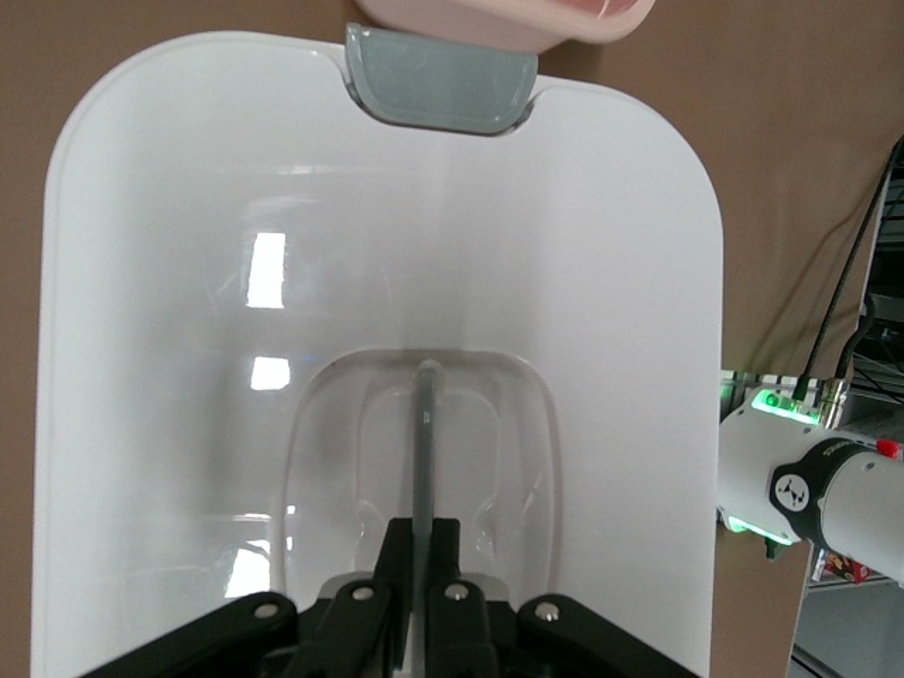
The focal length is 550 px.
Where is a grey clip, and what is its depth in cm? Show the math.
Location: (413, 81)
Edge pixels: (349, 69), (528, 100)
Apparent size = sqrt((528 - 349)**2 + (100 - 69)**2) = 182 px
Actual size ~ 5.6 cm
Depth = focal length * actual size / apparent size = 550 * 5.6 / 182 = 16.9 cm
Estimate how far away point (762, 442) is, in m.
0.61
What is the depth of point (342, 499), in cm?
18.7
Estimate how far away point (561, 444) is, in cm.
19.4
